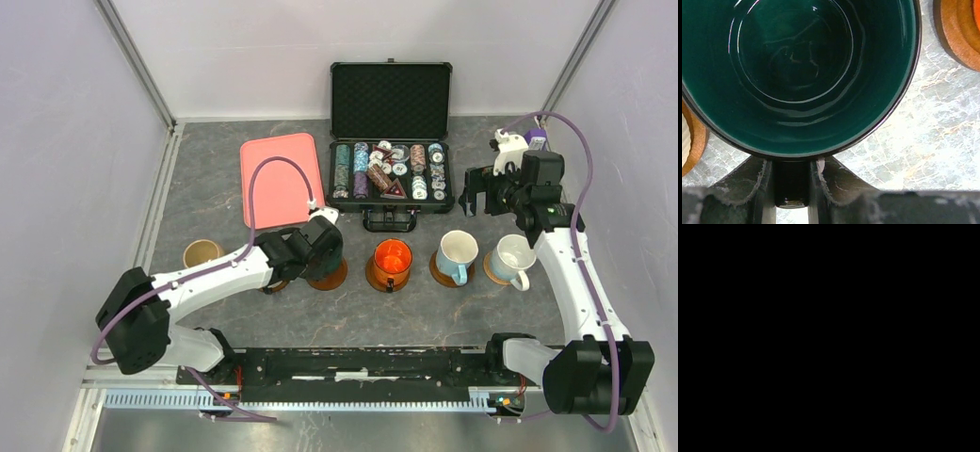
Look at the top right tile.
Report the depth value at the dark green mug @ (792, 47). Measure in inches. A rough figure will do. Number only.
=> 5
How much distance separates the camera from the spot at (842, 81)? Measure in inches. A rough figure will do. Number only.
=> 5
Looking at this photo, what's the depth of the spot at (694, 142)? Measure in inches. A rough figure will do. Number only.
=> 8
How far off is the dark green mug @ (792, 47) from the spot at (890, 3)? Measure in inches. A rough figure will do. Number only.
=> 2
